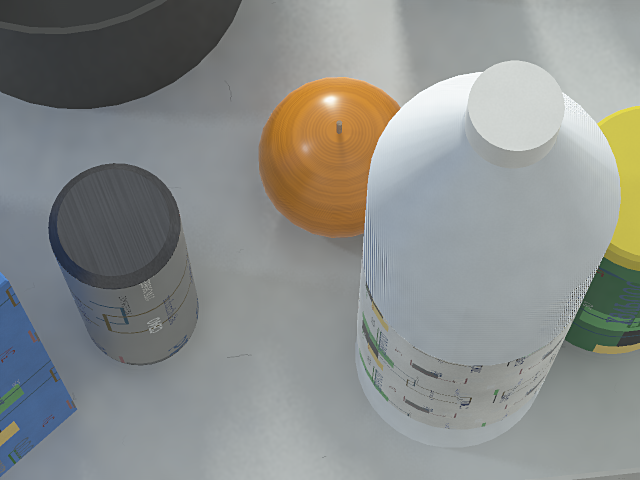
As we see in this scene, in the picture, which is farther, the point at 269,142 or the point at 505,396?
the point at 269,142

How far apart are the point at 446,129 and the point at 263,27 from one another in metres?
0.327

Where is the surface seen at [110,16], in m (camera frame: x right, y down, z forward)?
(-0.102, -0.109, 0.943)

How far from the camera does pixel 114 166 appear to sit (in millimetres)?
783

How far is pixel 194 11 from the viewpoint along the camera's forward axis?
88.0 cm

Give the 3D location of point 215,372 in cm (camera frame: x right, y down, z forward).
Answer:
(-4.8, 6.1, 89.3)

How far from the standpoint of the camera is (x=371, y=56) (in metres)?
0.941

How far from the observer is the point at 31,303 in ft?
2.962

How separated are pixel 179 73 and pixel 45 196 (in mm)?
87

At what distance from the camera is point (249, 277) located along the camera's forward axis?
2.975ft

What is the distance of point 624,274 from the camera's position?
30.74 inches

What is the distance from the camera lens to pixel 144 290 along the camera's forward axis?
0.782m

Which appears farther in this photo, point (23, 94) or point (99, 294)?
point (23, 94)

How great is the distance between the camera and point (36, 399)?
0.826m

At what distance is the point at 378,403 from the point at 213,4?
19.9 centimetres

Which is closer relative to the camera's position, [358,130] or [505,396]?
[505,396]

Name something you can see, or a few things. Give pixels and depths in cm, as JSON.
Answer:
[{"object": "bottle", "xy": [478, 250], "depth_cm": 64.2}]

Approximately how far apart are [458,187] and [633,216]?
16.1 centimetres
